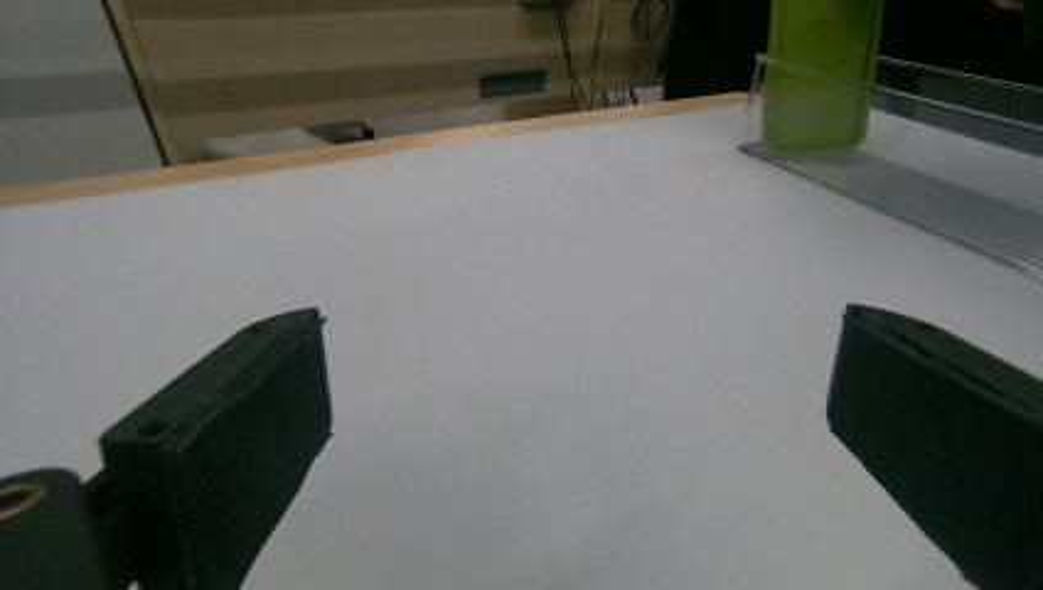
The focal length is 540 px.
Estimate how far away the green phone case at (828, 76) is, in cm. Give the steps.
Actual size ≈ 8.0 cm
Edges: (765, 72), (871, 80)
Size in pixels = √((871 - 765)² + (80 - 72)²) = 106 px
Depth = focal length × actual size / size in pixels = 540 × 8.0 / 106 = 40.8 cm
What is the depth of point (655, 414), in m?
0.202
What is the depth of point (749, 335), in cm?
24.2
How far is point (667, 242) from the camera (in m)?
0.311
